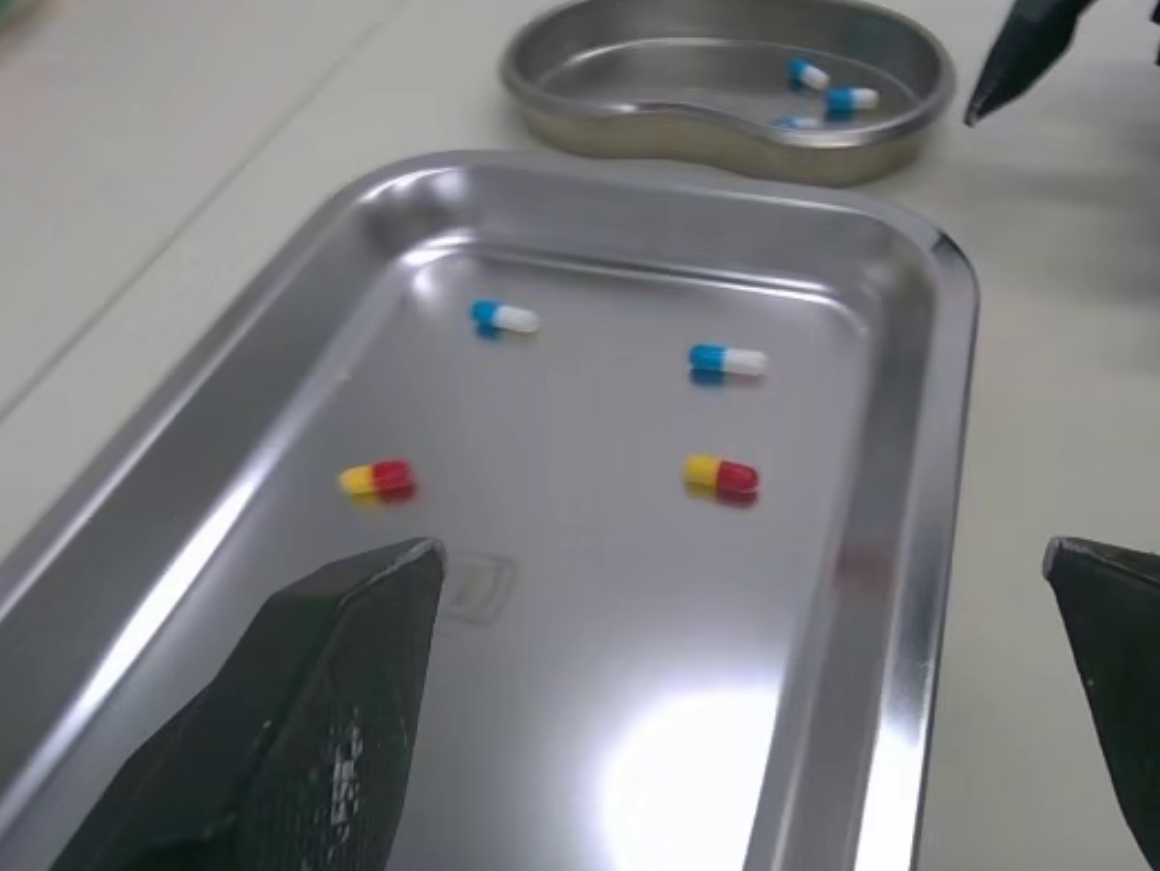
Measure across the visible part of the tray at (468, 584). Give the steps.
Physical span ≈ 21.5 cm
Edge pixels: (21, 548), (940, 622)
Span in the image = √((940 - 21)² + (622 - 548)²) = 922 px
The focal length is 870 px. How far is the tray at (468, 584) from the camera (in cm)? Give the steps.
Depth = focal length · physical span / span in the image = 870 · 21.5 / 922 = 20.3 cm
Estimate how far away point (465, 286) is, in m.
0.297
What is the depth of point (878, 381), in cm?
25.5
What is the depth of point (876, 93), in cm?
35.0
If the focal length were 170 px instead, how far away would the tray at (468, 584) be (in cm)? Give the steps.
Depth = focal length · physical span / span in the image = 170 · 21.5 / 922 = 4.0 cm
